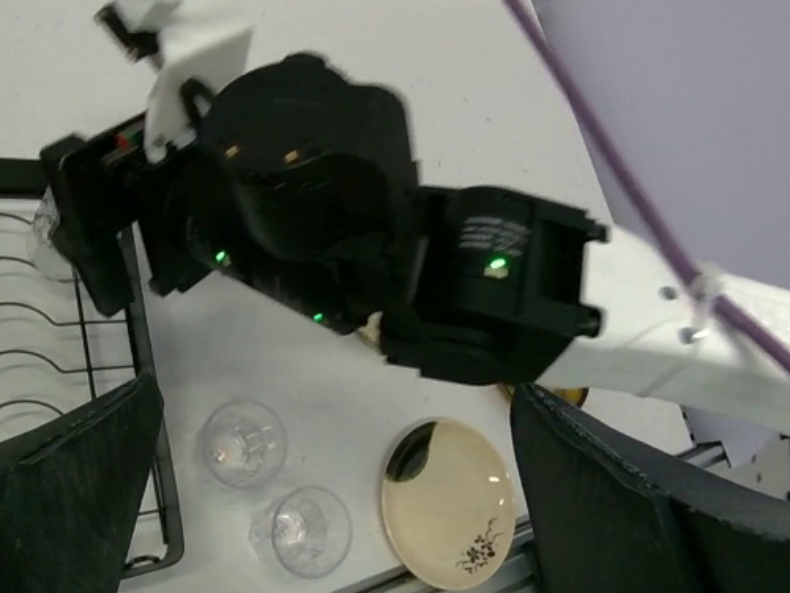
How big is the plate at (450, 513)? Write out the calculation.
Real size ≈ 15.1 cm
Opposite edges: (449, 420), (449, 589)
Size in pixels = 589 − 420 = 169 px
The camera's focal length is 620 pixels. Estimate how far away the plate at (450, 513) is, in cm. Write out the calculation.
Distance = focal length × real size ÷ size in pixels = 620 × 15.1 ÷ 169 = 55.4 cm
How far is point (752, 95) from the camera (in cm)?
74.0
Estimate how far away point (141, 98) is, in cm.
55.6
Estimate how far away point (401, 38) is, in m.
0.758
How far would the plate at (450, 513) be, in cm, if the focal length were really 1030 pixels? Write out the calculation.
Distance = focal length × real size ÷ size in pixels = 1030 × 15.1 ÷ 169 = 92.0 cm
